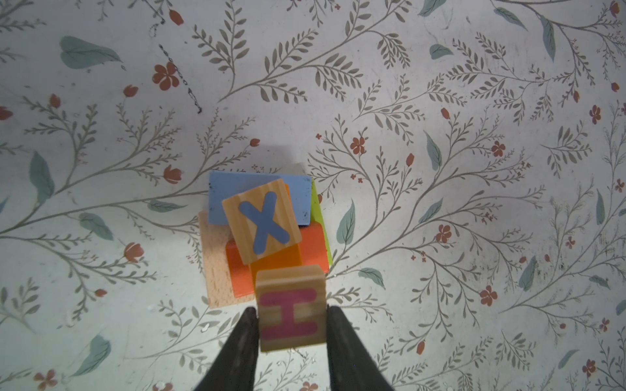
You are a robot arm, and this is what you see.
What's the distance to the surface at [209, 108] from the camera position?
Its depth is about 15.1 cm.
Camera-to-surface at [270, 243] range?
I'd say 10.2 cm.
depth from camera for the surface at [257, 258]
10.1 cm from the camera.
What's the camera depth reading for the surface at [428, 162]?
That's 18.7 cm.
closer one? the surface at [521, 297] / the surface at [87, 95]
The surface at [87, 95], it seems.
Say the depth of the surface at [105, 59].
About 13.8 cm from the camera.
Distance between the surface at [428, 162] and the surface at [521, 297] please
approx 16.0 cm
